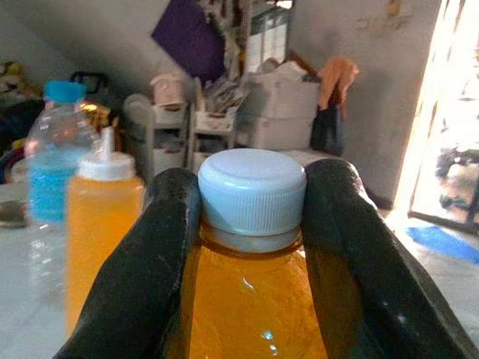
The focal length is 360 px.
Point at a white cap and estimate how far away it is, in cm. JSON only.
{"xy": [107, 166], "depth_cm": 26.3}
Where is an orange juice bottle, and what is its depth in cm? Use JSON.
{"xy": [105, 190], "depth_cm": 26.0}
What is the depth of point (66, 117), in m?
0.330
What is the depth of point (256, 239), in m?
0.086
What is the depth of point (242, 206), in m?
0.084
